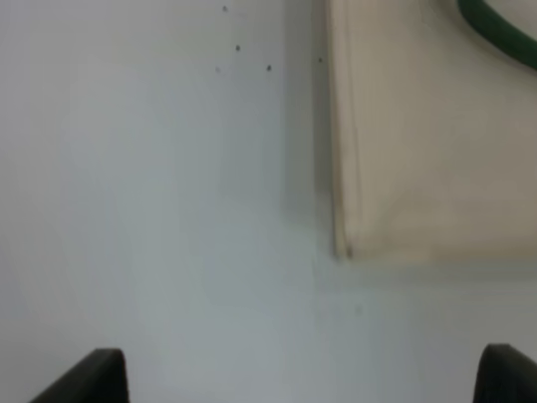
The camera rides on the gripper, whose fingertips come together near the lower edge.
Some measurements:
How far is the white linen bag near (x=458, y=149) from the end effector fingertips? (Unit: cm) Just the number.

28.9

